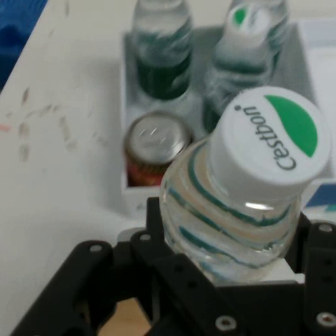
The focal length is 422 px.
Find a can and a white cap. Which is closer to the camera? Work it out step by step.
Can: at (153, 150), depth ≈ 35.6 cm
White cap: at (273, 146), depth ≈ 13.0 cm
Depths: 13.0 < 35.6
Closer to the camera: white cap
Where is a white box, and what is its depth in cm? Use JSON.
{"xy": [135, 196], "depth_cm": 38.8}
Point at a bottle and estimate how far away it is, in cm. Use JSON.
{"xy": [233, 216], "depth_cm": 14.6}
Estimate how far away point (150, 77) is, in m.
0.437
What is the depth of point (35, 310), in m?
0.107
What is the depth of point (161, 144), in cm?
35.7
